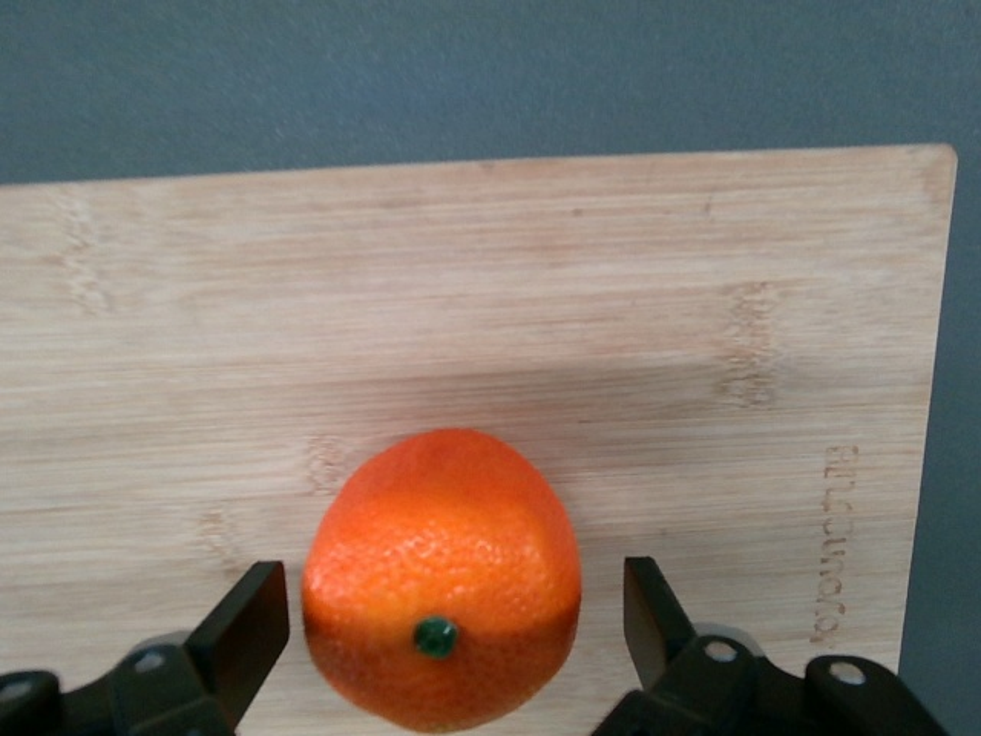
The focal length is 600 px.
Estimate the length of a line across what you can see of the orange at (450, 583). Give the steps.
Real size ≈ 6.5 cm
Opposite edges: (322, 519), (573, 645)
Size in the image = √((573 − 322)² + (645 − 519)²) = 281 px
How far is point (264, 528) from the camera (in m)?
0.177
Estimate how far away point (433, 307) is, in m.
0.165
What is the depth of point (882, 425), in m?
0.174
